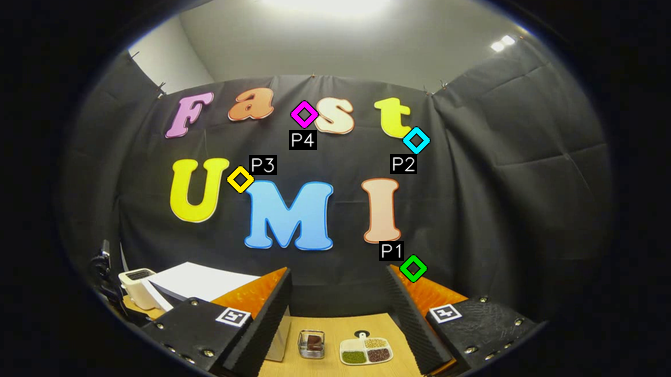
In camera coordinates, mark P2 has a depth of 81 centimetres.
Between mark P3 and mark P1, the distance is 82 centimetres.
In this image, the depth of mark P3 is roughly 63 centimetres.
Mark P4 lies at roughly 74 centimetres from the camera.
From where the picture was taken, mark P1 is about 67 centimetres away.
